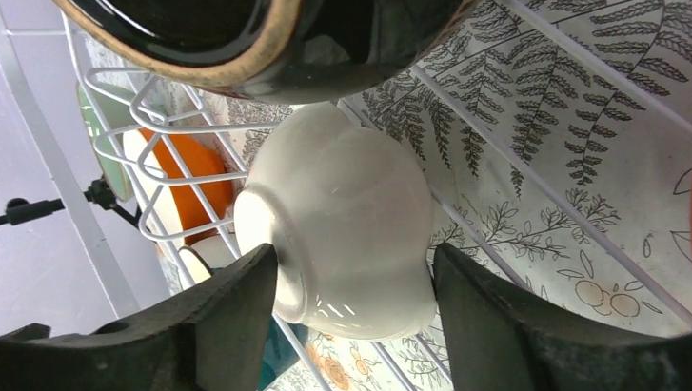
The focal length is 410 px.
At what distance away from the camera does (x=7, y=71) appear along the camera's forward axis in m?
0.260

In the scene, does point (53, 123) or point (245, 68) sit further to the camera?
point (53, 123)

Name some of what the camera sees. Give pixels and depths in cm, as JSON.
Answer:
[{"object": "white bowl", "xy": [349, 224], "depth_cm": 13.0}]

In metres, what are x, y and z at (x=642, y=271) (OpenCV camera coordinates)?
(0.089, 0.023, 0.120)

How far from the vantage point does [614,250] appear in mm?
124

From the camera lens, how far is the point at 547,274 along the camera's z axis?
5.69 inches

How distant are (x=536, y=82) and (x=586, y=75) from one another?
15 mm

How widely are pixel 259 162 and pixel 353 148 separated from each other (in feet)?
0.115

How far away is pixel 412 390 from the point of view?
0.752ft

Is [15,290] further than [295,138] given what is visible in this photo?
Yes

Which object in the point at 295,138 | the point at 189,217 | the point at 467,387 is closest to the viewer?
the point at 467,387

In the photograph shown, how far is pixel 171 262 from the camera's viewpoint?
63.1cm

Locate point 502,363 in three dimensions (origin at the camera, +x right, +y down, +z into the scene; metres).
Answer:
(0.029, 0.031, 0.075)

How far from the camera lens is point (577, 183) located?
127 mm

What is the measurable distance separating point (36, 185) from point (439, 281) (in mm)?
702

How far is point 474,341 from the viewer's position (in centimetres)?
9.3

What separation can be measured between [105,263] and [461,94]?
0.187 metres

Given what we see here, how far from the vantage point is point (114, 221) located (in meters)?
0.698
